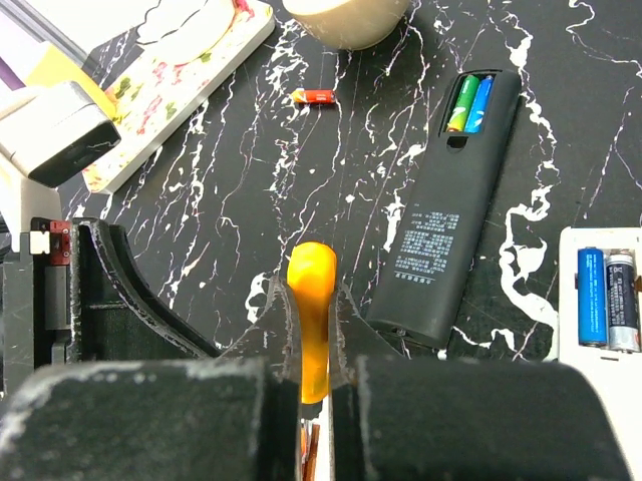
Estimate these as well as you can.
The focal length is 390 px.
### To help someone find the red battery at (314,96), should I tell them to look left of the black remote in the image?
Options: no | yes
yes

### Is the black remote farther from the left or right edge of the photo?
Options: right | left
left

